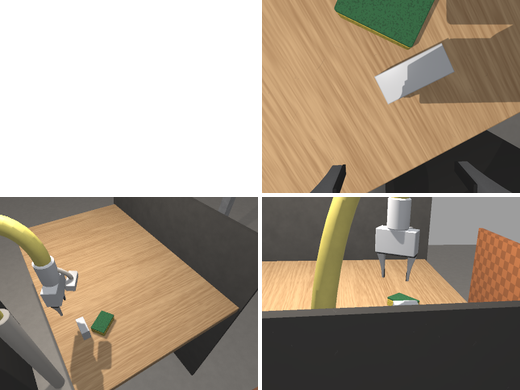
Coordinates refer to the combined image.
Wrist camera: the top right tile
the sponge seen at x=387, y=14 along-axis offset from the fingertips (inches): 4.3
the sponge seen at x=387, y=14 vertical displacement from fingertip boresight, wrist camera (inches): 4.4 up
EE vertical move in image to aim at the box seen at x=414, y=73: up
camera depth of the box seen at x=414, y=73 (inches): 7.6
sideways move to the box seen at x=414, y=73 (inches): 0.9 to the right
